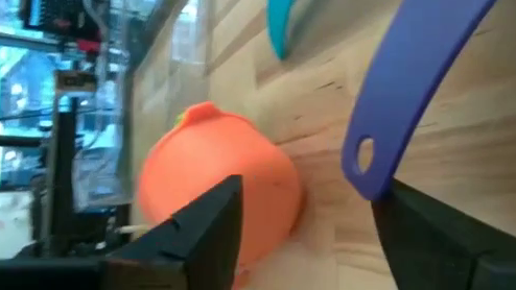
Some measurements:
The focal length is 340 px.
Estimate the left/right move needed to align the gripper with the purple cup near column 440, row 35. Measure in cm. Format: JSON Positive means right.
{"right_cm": 2.6}

